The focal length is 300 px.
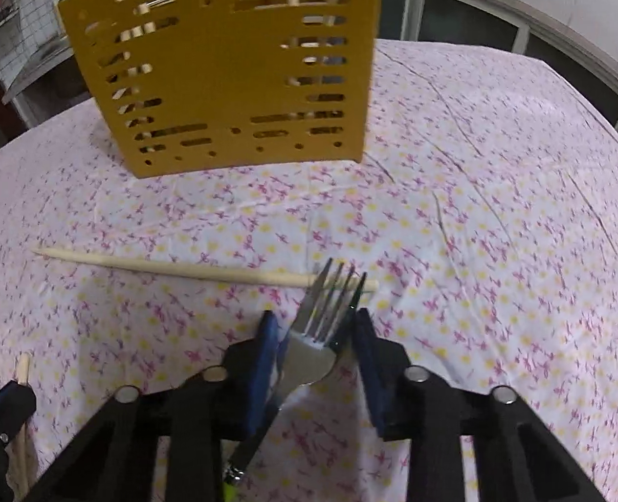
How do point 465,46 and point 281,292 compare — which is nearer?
point 281,292

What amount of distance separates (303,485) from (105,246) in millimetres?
154

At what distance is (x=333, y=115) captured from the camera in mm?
144

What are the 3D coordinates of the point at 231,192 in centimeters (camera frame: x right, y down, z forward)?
(-4.2, -3.2, 15.7)

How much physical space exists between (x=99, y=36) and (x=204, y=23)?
5.4cm

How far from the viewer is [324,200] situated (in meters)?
0.153

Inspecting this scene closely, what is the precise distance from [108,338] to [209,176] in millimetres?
106

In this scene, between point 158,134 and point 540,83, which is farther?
point 540,83

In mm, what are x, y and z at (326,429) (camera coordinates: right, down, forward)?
(6, 68, 99)

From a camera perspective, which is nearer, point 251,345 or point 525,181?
point 251,345

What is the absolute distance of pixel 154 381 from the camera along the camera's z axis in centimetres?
10.7

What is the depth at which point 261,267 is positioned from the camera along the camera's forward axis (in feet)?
0.441

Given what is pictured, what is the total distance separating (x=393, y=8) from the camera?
0.930 meters

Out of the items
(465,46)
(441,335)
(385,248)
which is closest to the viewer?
(441,335)

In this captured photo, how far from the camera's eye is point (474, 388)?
0.336ft

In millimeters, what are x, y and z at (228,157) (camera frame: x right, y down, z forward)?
(-46, -53, 161)

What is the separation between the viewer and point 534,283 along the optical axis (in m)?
0.124

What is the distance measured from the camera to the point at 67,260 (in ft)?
0.447

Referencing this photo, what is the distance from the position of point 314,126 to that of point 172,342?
125 millimetres

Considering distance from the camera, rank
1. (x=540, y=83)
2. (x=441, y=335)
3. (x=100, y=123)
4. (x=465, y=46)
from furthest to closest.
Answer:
(x=465, y=46) → (x=540, y=83) → (x=100, y=123) → (x=441, y=335)

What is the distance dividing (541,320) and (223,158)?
19.3 cm

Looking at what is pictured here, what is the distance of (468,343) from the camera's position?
113 mm

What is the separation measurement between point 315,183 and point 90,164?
0.173 meters
